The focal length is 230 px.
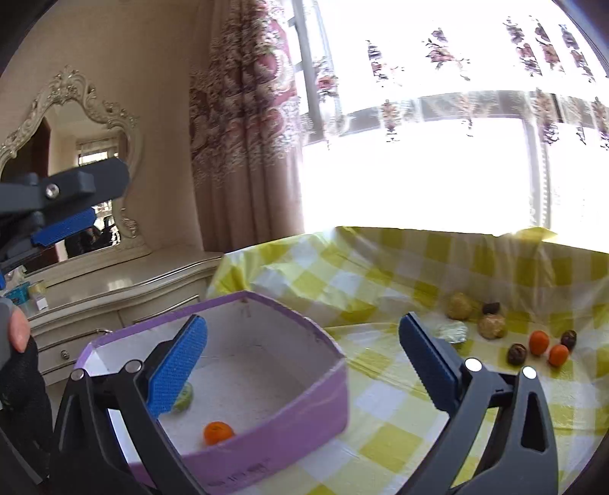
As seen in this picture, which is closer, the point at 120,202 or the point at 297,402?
the point at 297,402

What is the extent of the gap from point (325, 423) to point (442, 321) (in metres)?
0.33

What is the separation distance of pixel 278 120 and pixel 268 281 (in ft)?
1.25

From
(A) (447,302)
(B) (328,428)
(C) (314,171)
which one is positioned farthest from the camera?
(C) (314,171)

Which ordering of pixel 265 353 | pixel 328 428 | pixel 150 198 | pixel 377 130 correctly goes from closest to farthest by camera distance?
pixel 328 428, pixel 265 353, pixel 377 130, pixel 150 198

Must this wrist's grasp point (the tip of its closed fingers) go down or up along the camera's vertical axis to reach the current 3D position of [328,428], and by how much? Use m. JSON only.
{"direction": "down", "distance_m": 0.156}

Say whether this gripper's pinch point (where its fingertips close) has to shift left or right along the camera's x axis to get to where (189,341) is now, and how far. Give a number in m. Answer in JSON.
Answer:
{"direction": "left", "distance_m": 0.052}

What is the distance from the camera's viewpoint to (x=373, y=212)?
1.985 ft

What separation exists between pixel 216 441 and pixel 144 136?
1077 millimetres

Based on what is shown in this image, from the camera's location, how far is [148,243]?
84.7 cm

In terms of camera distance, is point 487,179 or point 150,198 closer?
point 487,179

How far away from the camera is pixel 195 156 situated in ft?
2.94

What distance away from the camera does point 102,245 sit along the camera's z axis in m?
0.70

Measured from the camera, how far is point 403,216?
550 mm

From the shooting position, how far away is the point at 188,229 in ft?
3.21

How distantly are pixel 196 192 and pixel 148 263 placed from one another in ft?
1.32

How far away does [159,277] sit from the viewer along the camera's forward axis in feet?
1.68

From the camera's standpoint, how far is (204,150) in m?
0.86

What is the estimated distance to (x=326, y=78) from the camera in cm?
57.3

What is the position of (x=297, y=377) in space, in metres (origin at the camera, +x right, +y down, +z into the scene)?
(-0.010, 0.188, 0.315)

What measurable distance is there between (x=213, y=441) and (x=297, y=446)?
101mm

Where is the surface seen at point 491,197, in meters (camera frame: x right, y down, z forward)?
(0.430, -0.123, 0.403)

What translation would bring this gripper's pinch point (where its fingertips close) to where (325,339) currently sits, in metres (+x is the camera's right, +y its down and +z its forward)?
(0.022, 0.061, 0.116)

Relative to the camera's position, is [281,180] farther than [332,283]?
Yes

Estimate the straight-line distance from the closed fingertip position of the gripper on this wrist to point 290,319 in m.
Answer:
0.19

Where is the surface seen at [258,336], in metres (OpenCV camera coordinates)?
(-0.082, 0.154, 0.400)

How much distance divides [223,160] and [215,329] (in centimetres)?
46.5
